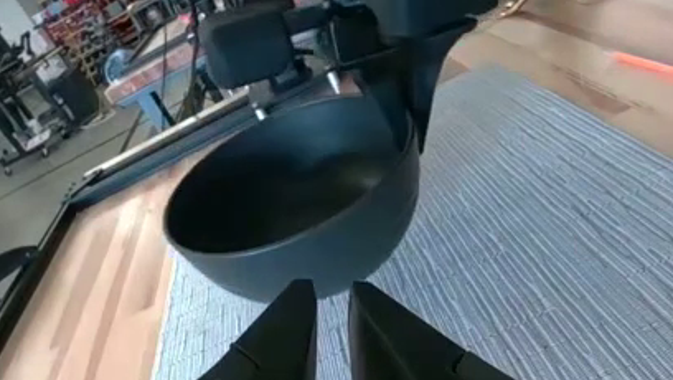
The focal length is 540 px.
Operator: Of point (50, 40) and point (497, 197), which lies nearer to the camera?
Robot: point (497, 197)
Operator: How far is point (66, 75) from point (249, 28), in inches?
Robot: about 188.2 inches
Operator: Which of these two is further from the camera: point (241, 306), point (249, 28)?
Robot: point (241, 306)
Operator: Please compare point (546, 210) and point (70, 213) and say which is nearer to the camera.
Robot: point (546, 210)
Operator: I want to know how far point (66, 75) is from the camera. In inches, please.
Robot: about 172.0 inches
